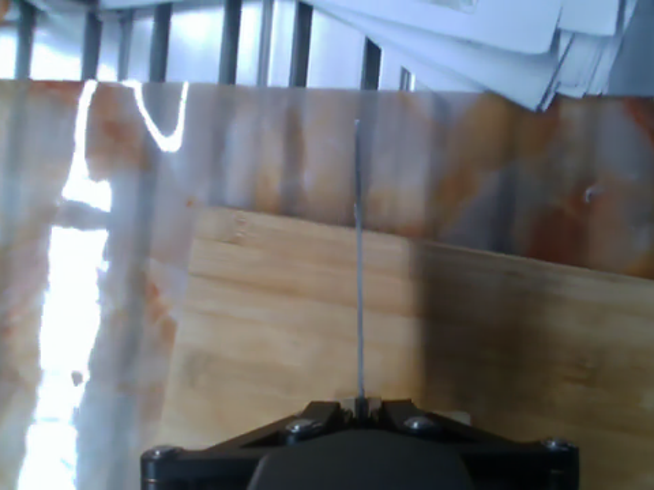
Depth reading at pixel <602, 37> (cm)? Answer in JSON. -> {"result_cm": 31.1}
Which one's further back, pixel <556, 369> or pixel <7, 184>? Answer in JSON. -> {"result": "pixel <7, 184>"}
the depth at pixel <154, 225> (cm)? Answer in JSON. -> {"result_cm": 35.2}
